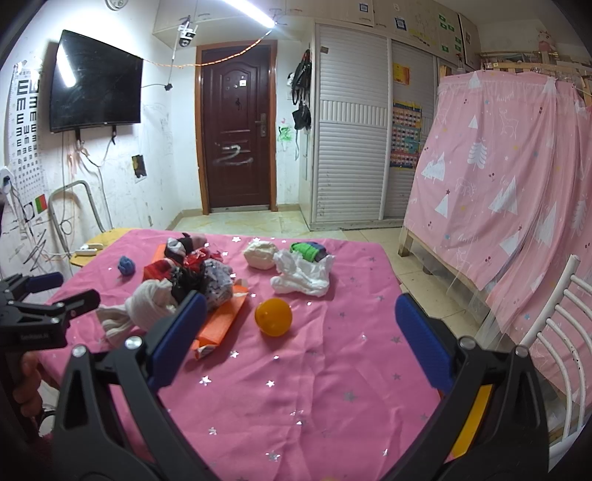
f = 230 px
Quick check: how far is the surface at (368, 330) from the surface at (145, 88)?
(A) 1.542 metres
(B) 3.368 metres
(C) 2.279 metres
C

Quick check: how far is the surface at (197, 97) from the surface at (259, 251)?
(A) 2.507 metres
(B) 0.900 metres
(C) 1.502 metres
A

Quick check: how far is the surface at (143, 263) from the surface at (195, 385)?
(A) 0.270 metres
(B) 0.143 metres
A

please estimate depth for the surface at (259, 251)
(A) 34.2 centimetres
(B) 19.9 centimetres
A

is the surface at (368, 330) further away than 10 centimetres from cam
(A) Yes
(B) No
A

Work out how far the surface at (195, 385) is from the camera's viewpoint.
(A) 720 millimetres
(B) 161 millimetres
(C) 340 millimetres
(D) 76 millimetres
B

